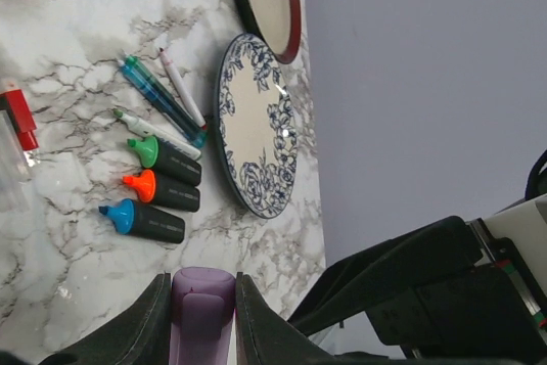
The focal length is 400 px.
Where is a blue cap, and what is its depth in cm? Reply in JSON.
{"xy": [121, 215], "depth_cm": 28.9}
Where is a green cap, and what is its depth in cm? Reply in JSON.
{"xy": [145, 148], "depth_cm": 31.5}
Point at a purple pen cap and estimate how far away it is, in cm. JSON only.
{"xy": [202, 291], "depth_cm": 13.6}
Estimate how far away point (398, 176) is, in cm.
71.7
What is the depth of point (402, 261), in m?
0.19
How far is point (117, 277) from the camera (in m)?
0.30
